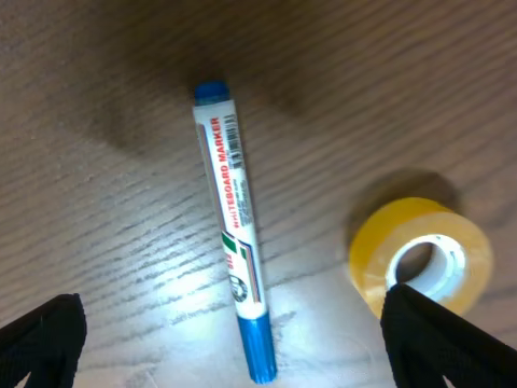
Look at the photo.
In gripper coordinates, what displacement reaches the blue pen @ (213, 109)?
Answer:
left: 0.5cm, up: 4.6cm, forward: 5.6cm
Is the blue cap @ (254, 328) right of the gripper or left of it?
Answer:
right
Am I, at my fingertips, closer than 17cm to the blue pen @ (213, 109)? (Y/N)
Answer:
Y
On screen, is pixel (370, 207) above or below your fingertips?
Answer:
above
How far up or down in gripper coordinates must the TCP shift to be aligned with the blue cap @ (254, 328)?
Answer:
down: 5.1cm
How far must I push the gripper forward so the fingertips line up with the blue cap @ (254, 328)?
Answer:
4.7cm
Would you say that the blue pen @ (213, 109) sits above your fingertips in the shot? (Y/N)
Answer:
Y
